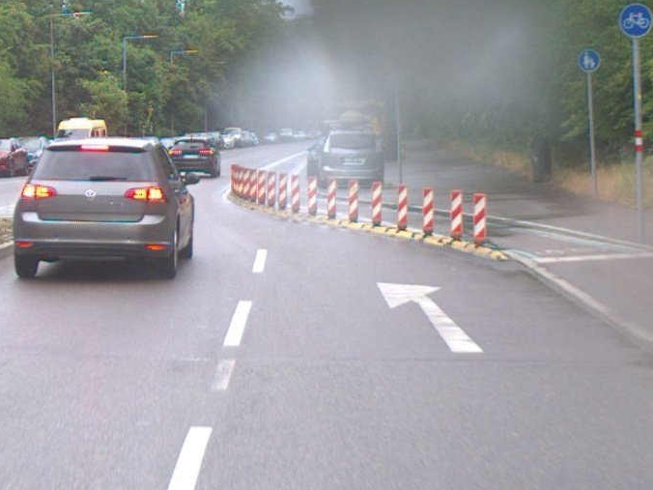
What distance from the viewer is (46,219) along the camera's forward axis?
1526cm

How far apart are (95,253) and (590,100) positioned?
705 inches

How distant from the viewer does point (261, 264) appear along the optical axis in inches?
728

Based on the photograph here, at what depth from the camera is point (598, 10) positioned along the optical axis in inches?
1233

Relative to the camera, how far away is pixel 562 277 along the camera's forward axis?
645 inches

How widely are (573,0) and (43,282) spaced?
19948 mm

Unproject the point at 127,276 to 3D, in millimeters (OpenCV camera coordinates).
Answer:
(-1978, 301, 15403)

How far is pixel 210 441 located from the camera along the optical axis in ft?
26.7

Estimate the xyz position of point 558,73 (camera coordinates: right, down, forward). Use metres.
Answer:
(4.78, -3.36, 32.27)

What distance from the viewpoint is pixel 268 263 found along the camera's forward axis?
18.9 meters

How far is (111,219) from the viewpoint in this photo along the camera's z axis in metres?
15.3

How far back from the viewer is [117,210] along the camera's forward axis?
15.2 m

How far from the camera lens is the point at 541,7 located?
116ft

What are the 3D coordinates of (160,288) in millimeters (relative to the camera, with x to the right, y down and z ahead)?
(-1684, 415, 15787)
